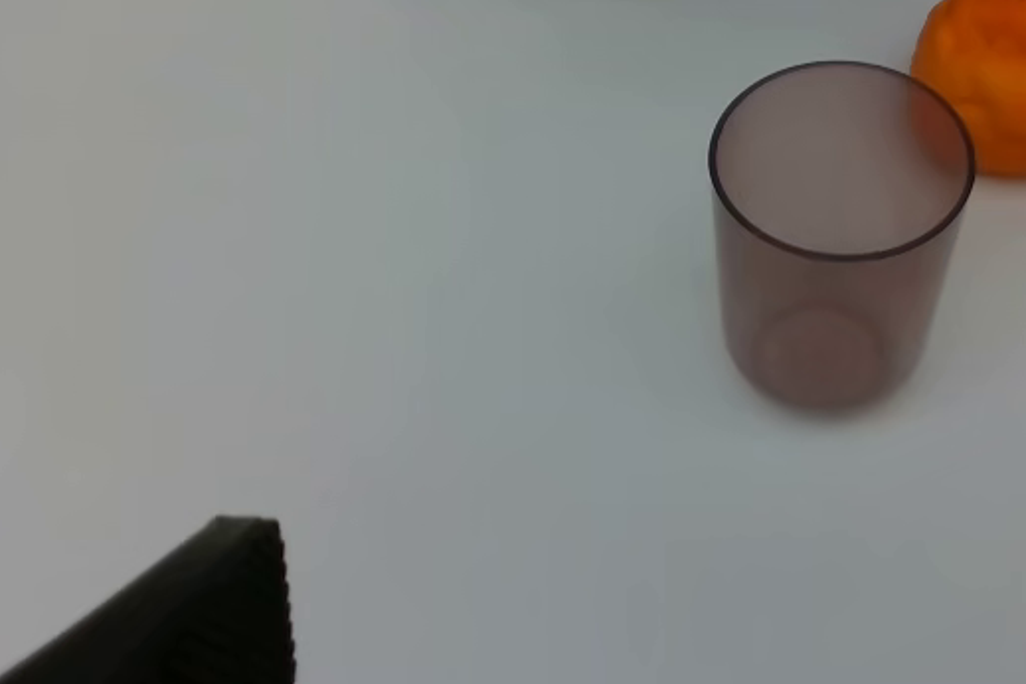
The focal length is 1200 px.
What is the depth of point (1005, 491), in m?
0.377
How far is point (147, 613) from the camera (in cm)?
9.2
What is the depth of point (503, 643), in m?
0.359
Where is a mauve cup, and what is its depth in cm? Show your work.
Location: (839, 161)
Edge pixels: (843, 64), (843, 408)
Apparent span = 408 − 64 = 344 px
Real span ≈ 10.8 cm
Distance from the camera = focal length × real span ÷ apparent span = 1200 × 10.8 ÷ 344 = 37.7 cm
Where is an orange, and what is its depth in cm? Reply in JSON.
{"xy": [1025, 48], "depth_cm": 41.7}
